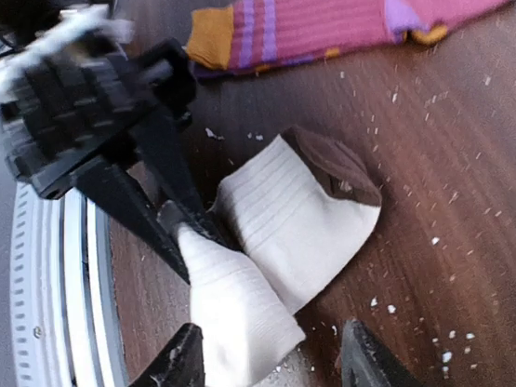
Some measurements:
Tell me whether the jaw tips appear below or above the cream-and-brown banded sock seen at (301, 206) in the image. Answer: Below
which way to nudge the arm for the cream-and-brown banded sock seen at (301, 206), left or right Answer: Right
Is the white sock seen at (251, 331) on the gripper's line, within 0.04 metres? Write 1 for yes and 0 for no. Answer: 1
